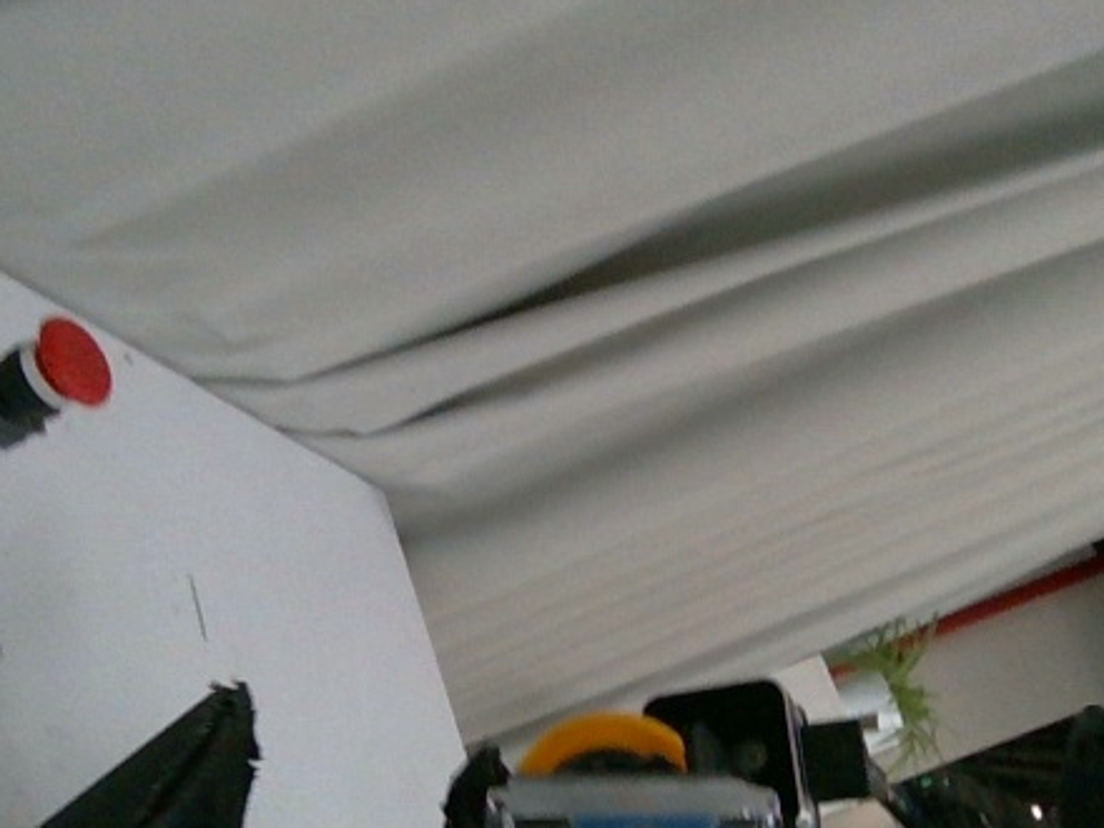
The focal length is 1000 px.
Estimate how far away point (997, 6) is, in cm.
48.9
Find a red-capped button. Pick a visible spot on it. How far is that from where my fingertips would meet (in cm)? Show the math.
Where the fingertips would meet: at (646, 697), depth ≈ 10.2 cm
Red-capped button: at (74, 365), depth ≈ 38.7 cm
Forward = object depth - fingertip depth = 38.7 - 10.2 = 28.5 cm
Right of the fingertips ≈ -19.7 cm
Down from the fingertips ≈ -6.9 cm
Straight-line distance = sqrt(forward^2 + right^2 + down^2) = sqrt(28.5^2 + (-19.7)^2 + (-6.9)^2) = 35.3 cm
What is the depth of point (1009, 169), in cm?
64.5
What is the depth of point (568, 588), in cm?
109.8
